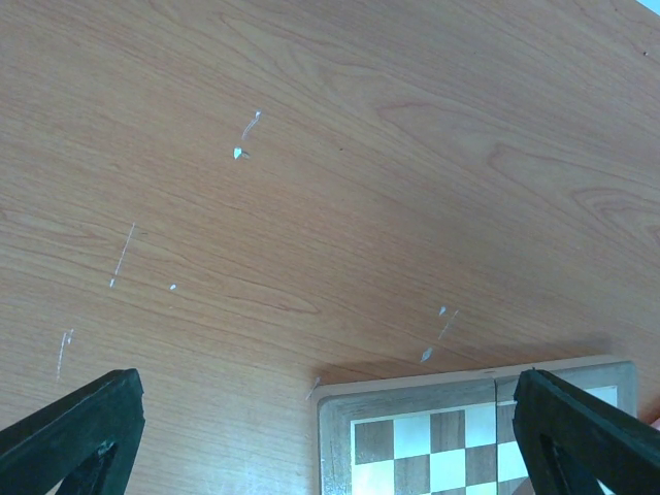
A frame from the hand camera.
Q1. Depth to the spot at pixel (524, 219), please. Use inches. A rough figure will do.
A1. 14 inches or so.

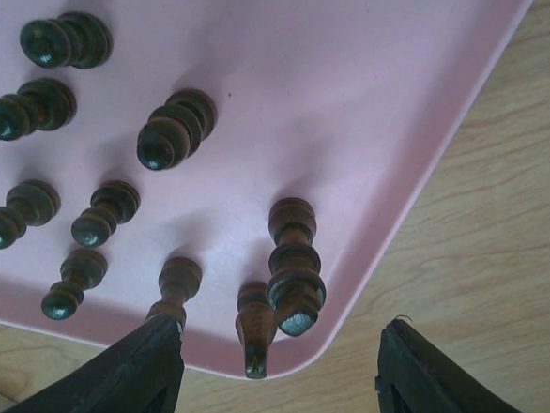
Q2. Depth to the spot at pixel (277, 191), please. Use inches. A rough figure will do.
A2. 5 inches or so.

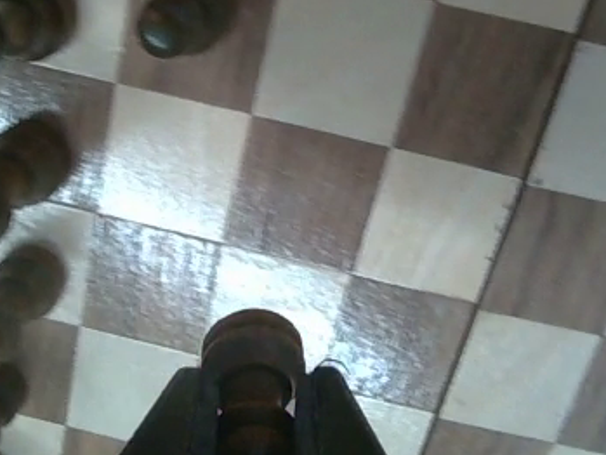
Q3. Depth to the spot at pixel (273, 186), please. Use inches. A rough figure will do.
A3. 6 inches or so.

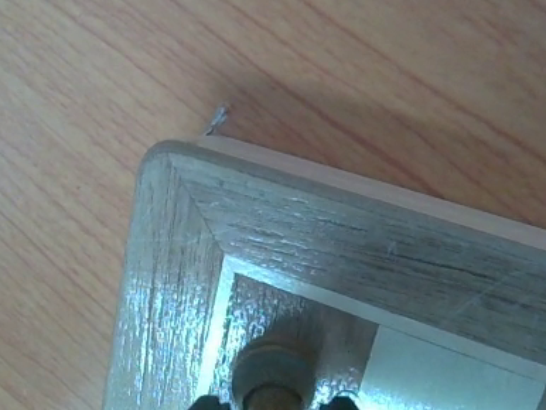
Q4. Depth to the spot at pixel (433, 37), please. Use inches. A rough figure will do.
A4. 5 inches or so.

